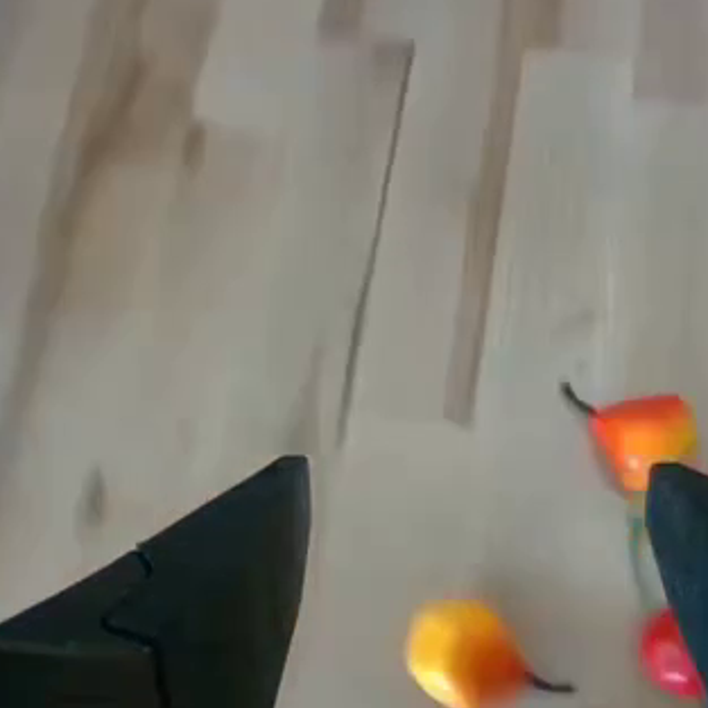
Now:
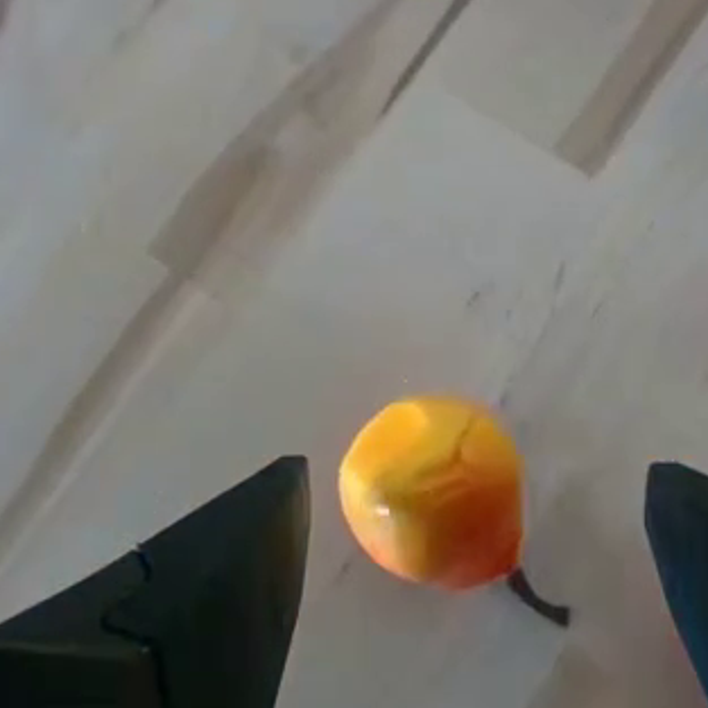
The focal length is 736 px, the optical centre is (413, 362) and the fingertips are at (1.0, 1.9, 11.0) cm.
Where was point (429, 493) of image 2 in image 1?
[459, 662]
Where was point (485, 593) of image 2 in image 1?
[520, 696]
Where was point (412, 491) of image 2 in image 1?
[452, 665]
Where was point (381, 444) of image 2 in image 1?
[422, 647]
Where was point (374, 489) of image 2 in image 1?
[431, 671]
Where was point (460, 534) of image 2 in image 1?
[487, 678]
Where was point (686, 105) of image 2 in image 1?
[502, 358]
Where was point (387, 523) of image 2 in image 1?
[445, 688]
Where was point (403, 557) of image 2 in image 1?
[462, 702]
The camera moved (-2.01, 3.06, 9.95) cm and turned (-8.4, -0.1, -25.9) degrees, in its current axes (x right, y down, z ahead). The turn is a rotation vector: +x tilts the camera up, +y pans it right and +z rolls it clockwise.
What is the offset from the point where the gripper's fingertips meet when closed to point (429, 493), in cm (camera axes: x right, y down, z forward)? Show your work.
Match in image 1: (459, 662)
Lens distortion: small
With the camera's turn undone = (459, 662) rotated by (8.4, 0.1, 25.9) degrees = (352, 537)
Disparity in x = 352 - 429 = -77 px
Pixels from centre = 352 - 413 = -61 px
Depth = (focal length · move right - pixels from centre · move ahead) / disparity = (736 · (-2.01) - (-61) · 9.95) / (-77) = (-1479.36 - (-606.95)) / (-77) = -872.41 / (-77) = 11.3 cm
Right of the camera = (x - centre x) · depth / focal length = (429 - 413) · 11.3 / 736 = 0.2 cm
Down from the camera = (y - centre y) · depth / focal length = (493 - 362) · 11.3 / 736 = 2.0 cm
Offset = (right, down, depth) - fingertips = (0.2, 2.0, 11.3) - (1.0, 1.9, 11.0) = (-0.8, 0.1, 0.3) cm
Would closing now pinch that exact spot? yes
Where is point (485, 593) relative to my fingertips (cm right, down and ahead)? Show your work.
Match in image 1: (520, 696)
Lens distortion: small
With the camera's turn undone = (520, 696) rotated by (8.4, 0.1, 25.9) degrees = (390, 589)
Disparity in x = 390 - 485 = -95 px
Pixels from centre = 390 - 413 = -23 px
Depth = (focal length · move right - pixels from centre · move ahead) / disparity = (736 · (-2.01) - (-23) · 9.95) / (-95) = (-1479.36 - (-228.85)) / (-95) = -1250.51 / (-95) = 13.2 cm
Right of the camera = (x - centre x) · depth / focal length = (485 - 413) · 13.2 / 736 = 1.3 cm
Down from the camera = (y - centre y) · depth / focal length = (593 - 362) · 13.2 / 736 = 4.1 cm
Offset = (right, down, depth) - fingertips = (1.3, 4.1, 13.2) - (1.0, 1.9, 11.0) = (0.3, 2.2, 2.2) cm
Would closing now pinch that exact spot? no
